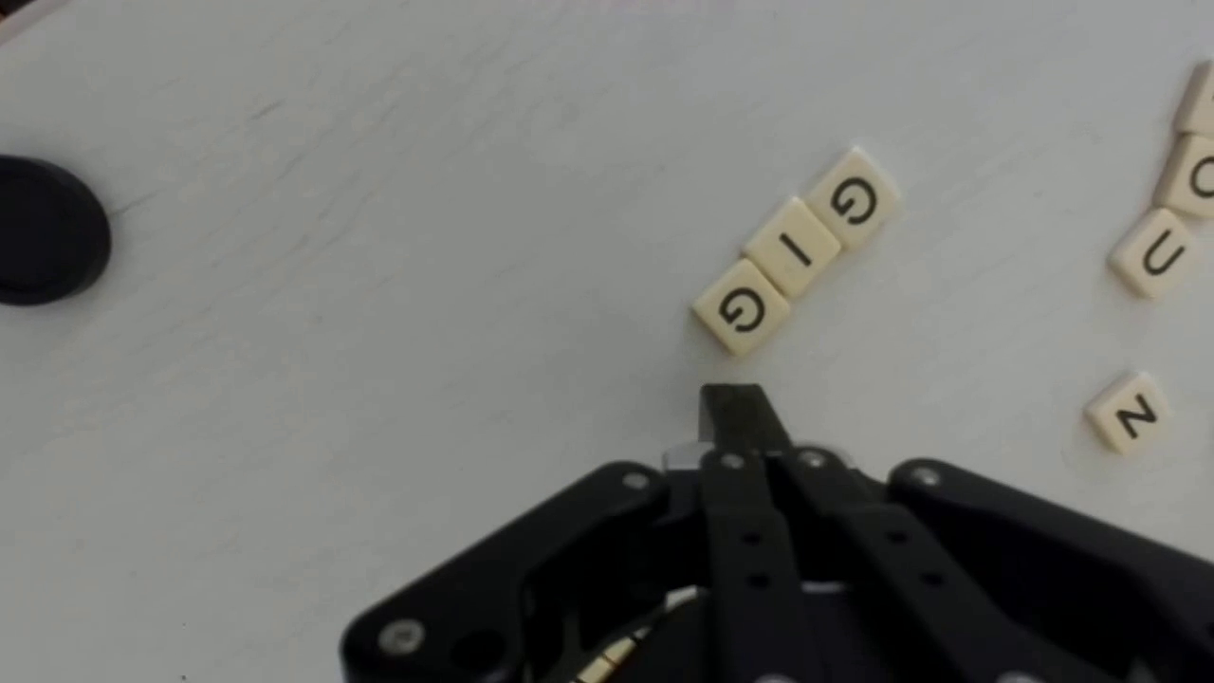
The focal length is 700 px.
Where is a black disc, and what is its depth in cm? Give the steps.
Location: (47, 230)
Edges: (55, 165), (55, 300)
Span in the image = 300 - 165 = 135 px
Physical span ≈ 2.8 cm
Depth = focal length × physical span / span in the image = 700 × 2.8 / 135 = 14.5 cm
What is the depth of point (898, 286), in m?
0.182
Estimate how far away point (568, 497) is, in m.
0.116
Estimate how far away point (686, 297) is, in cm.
17.5
